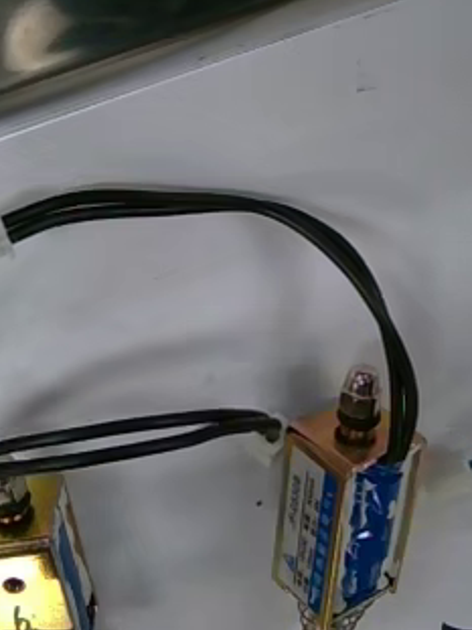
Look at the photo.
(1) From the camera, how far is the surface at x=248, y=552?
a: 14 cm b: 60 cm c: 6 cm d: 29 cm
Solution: a: 14 cm
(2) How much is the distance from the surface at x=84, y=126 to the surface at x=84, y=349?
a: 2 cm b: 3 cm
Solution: b: 3 cm
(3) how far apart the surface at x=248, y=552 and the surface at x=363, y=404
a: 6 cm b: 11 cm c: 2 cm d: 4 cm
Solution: d: 4 cm
